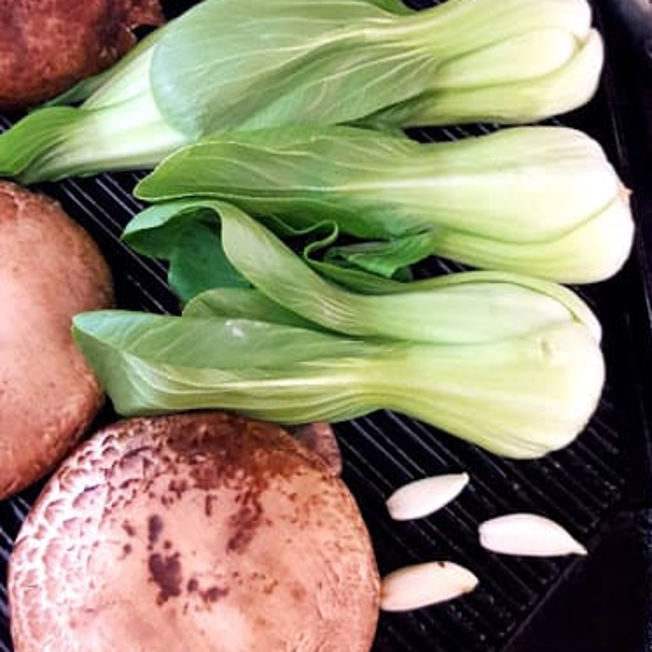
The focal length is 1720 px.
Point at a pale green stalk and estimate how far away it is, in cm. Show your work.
Location: (346, 374)
Opposite edges: (84, 353), (598, 395)
Size in pixels = √((598 − 84)² + (395 − 353)²) = 516 px
Physical size ≈ 15.2 cm
Distance = focal length × physical size ÷ size in pixels = 1720 × 15.2 ÷ 516 = 50.7 cm
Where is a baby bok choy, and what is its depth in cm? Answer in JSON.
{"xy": [266, 79], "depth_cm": 52.0}
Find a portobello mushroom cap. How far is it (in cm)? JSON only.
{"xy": [194, 600], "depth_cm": 46.0}
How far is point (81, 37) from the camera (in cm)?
55.7
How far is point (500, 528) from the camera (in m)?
0.522
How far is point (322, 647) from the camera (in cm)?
47.0
